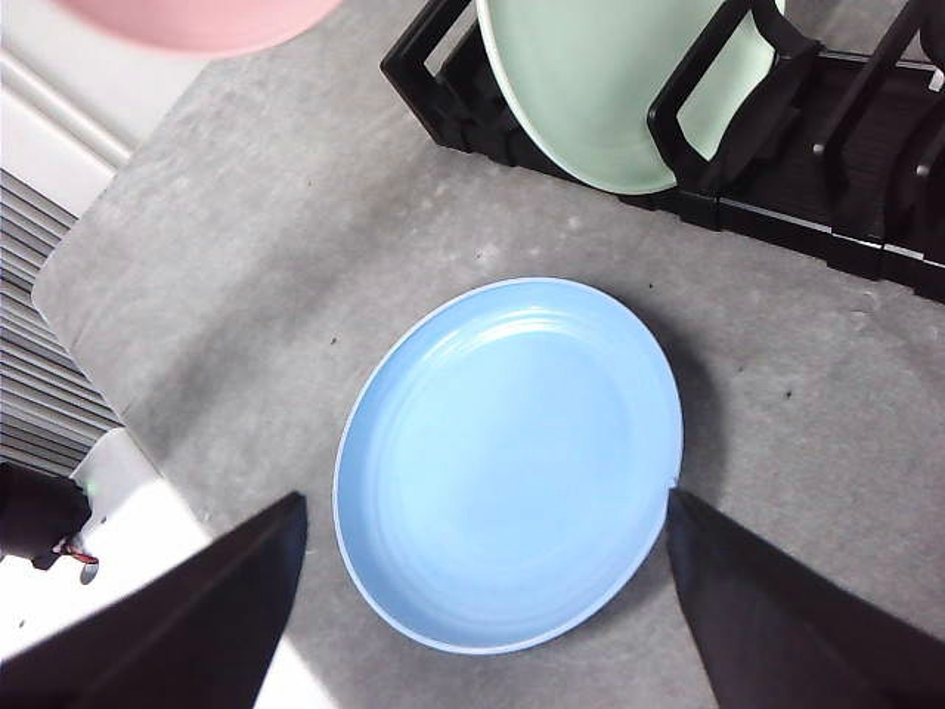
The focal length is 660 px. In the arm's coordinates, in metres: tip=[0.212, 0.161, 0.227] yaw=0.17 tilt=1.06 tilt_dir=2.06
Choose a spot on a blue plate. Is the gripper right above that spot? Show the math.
Blue plate: pixel (510, 458)
Spot straight below the gripper: (732, 677)
Gap right in the picture ≈ -0.091 m
Gap up in the picture ≈ 0.111 m
Picture right, in the arm's axes = (cos(yaw), sin(yaw)) = (cos(0.17), sin(0.17)) = (0.986, 0.169)
Picture up, in the arm's axes = (-sin(yaw), cos(yaw)) = (-0.169, 0.986)
Move = gap right × picture right + gap up × picture up = -0.091 × (0.986, 0.169) + 0.111 × (-0.169, 0.986) = (-0.108, 0.094) m
New position = tip + move = (0.212, 0.161) + (-0.108, 0.094) = (0.104, 0.255) m
Distance to move = √((-0.108)² + 0.094²) = 0.143 m
Lined up (within 0.02 m)? 0.143 ≥ 0.02, so no
